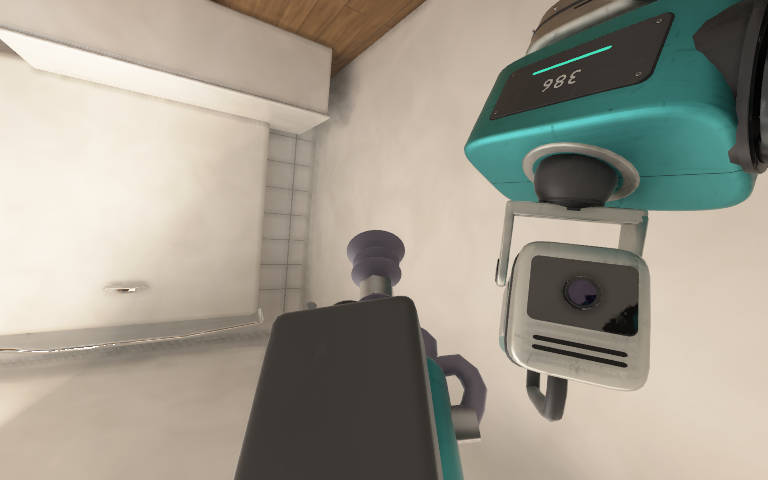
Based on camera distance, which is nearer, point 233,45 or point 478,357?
point 478,357

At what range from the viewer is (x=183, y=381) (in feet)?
7.216

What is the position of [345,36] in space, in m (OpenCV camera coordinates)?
(-0.270, -1.425, 2.210)

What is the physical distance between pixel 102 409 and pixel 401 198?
214.4 cm

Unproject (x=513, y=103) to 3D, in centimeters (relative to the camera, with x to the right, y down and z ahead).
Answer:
(12.9, -13.6, 31.5)

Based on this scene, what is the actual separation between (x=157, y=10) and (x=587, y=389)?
2762mm

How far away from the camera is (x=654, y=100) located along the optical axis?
0.694ft

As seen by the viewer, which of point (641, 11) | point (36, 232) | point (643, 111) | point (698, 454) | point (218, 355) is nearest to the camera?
point (643, 111)

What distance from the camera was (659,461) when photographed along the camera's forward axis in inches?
33.18

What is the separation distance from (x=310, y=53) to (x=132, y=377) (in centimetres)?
260.6

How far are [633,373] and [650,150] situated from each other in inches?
6.52

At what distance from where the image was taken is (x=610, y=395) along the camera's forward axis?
944 millimetres

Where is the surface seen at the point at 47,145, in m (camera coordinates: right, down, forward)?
(-2.140, -0.601, 2.007)

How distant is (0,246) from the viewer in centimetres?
195.0

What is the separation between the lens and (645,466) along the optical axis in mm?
867

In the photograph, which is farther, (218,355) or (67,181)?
(218,355)

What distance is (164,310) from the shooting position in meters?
2.441

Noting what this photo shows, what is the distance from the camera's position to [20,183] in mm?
1964

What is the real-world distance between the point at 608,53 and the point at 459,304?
1.306m

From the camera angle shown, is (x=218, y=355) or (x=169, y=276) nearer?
(x=169, y=276)

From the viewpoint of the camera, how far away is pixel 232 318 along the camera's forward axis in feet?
9.751

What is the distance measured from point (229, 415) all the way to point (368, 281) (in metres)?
2.257

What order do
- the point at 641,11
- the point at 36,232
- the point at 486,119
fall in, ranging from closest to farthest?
the point at 641,11 → the point at 486,119 → the point at 36,232
